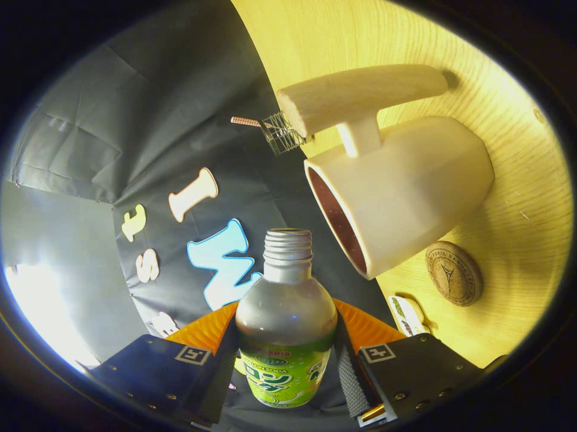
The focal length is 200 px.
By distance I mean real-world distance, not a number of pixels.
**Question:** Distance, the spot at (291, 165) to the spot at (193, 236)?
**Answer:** 0.508 m.

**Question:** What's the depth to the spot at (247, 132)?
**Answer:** 0.783 m.

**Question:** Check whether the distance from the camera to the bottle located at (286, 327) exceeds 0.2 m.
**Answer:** No.

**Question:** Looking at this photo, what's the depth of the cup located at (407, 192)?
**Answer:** 0.072 m.

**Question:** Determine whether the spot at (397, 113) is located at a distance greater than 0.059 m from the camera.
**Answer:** Yes.

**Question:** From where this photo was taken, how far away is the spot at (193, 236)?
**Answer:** 0.750 m.

